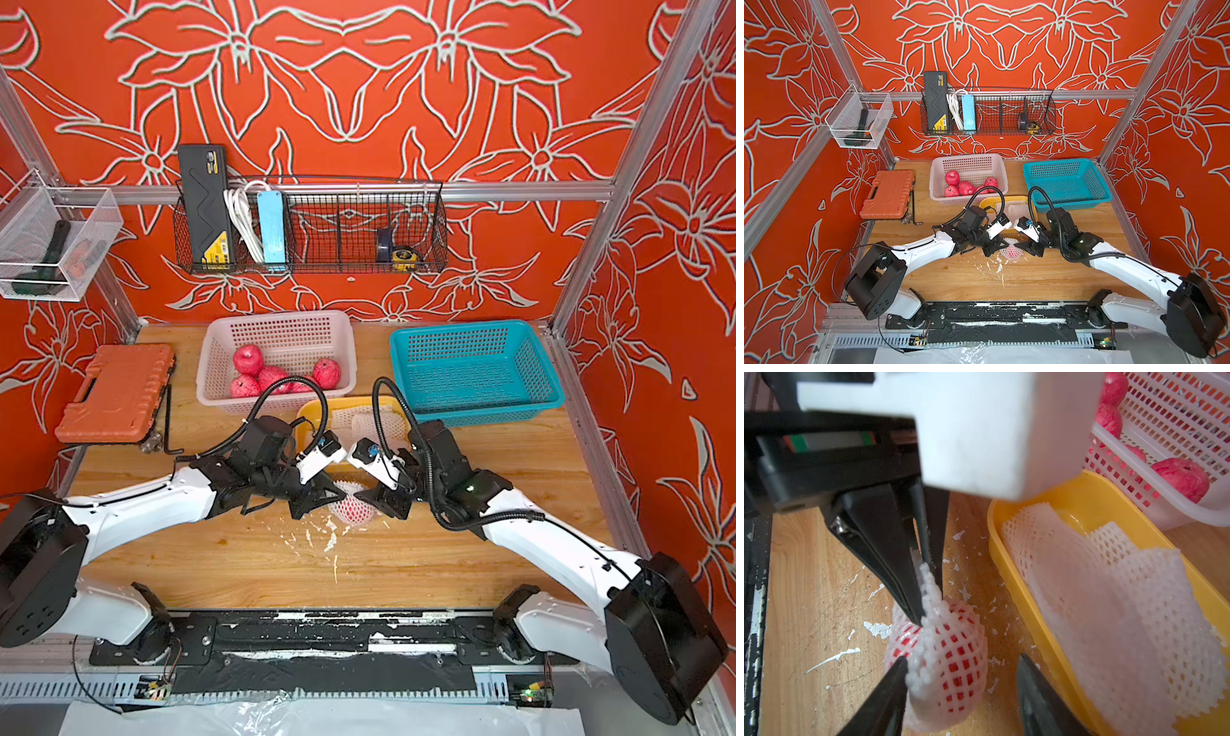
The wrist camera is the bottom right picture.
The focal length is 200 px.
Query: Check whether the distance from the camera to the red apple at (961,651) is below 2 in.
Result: No.
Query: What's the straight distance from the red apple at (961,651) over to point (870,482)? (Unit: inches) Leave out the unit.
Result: 3.5
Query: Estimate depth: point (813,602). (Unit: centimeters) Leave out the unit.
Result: 20.8
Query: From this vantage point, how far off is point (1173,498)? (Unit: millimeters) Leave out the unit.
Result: 198
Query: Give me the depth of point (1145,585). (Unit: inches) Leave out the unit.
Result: 8.2
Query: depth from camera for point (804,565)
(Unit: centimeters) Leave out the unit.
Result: 22.3
